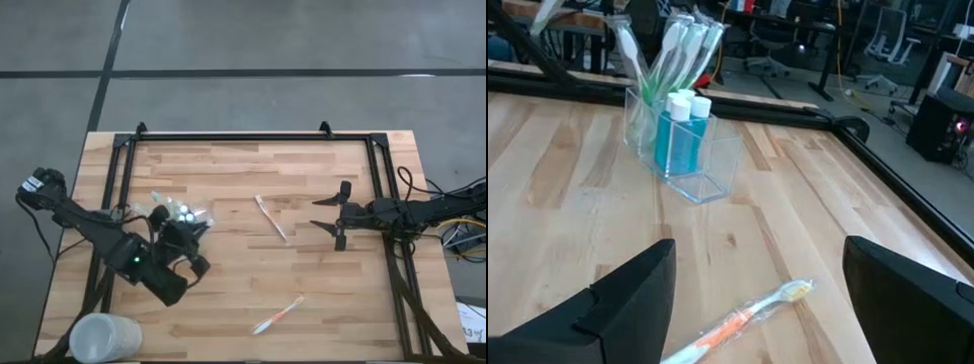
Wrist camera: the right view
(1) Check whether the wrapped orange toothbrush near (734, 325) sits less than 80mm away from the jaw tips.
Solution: no
